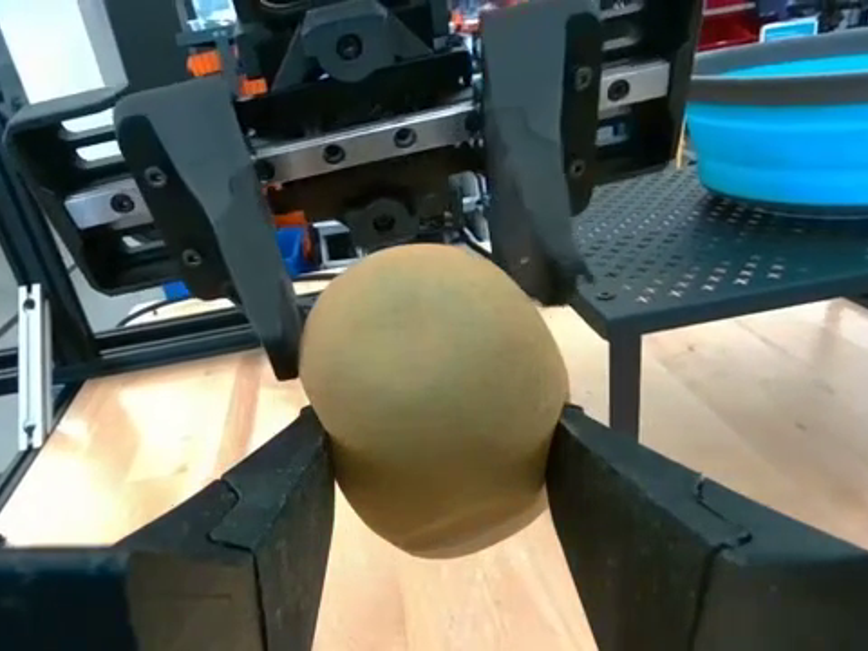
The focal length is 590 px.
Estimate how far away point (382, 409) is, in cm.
9.2
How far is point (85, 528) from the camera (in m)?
0.424
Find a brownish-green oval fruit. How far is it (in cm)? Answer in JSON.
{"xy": [431, 355], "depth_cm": 9.2}
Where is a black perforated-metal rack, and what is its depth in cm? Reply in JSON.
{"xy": [698, 259], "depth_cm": 31.4}
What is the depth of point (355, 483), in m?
0.098
